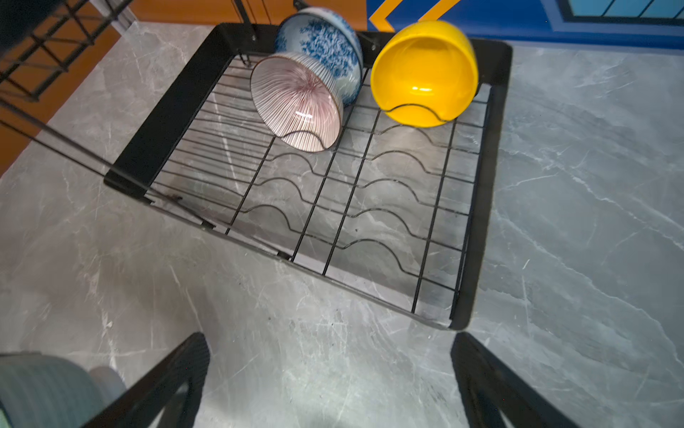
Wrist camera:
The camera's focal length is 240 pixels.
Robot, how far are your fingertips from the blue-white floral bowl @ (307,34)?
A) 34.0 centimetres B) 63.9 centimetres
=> A
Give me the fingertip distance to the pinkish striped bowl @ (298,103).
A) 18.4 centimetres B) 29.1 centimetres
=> B
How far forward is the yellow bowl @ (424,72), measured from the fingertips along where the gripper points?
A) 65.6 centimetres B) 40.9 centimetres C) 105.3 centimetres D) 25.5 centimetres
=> D
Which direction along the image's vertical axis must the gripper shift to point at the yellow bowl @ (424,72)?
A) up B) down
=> A
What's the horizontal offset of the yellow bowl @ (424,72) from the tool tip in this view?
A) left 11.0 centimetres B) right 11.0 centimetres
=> B
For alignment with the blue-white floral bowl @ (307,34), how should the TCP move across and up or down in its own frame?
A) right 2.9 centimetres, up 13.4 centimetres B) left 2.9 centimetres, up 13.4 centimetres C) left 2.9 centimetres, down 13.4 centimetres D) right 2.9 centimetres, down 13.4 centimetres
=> B
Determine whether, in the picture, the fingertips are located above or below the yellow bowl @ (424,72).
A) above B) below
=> B
